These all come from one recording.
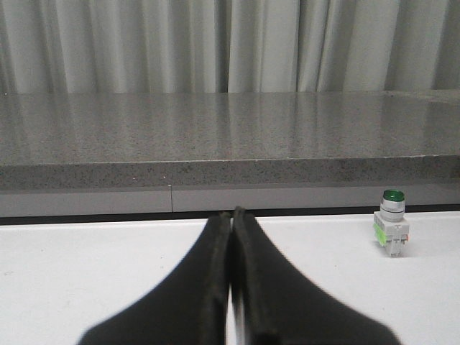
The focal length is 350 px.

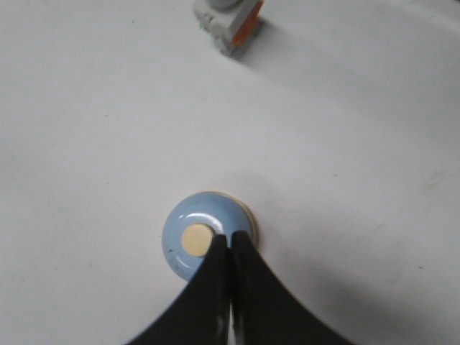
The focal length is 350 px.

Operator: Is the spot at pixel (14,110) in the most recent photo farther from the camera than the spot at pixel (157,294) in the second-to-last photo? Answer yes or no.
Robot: Yes.
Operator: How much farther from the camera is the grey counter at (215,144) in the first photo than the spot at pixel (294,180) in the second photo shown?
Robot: 33.7 centimeters.
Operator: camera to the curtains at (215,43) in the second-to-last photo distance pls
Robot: About 105.9 centimeters.
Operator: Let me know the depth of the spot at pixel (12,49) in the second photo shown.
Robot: About 29.2 centimeters.
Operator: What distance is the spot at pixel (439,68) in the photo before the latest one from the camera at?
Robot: About 115.3 centimeters.
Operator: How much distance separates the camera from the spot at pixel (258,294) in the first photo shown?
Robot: About 7.1 centimeters.
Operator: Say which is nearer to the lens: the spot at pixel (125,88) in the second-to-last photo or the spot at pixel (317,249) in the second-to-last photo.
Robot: The spot at pixel (317,249) in the second-to-last photo.
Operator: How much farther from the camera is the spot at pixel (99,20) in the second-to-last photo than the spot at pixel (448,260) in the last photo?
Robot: 82.4 centimeters.
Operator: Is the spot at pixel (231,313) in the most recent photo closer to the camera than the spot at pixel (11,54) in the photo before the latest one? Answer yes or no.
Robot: Yes.
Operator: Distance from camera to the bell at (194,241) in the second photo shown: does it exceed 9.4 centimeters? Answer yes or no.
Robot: Yes.
